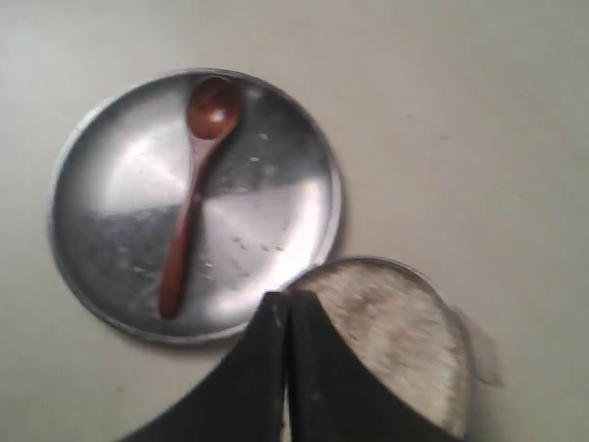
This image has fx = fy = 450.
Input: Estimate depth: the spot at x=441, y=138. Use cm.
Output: 36.9 cm.
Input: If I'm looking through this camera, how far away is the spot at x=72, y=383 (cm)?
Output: Close to 29.9 cm.
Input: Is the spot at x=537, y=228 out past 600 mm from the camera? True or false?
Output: false
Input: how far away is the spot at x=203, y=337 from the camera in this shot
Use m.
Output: I'd estimate 0.304 m.
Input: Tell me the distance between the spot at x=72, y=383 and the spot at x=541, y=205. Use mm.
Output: roughly 368 mm
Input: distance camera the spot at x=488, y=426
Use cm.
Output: Maybe 32.5 cm.
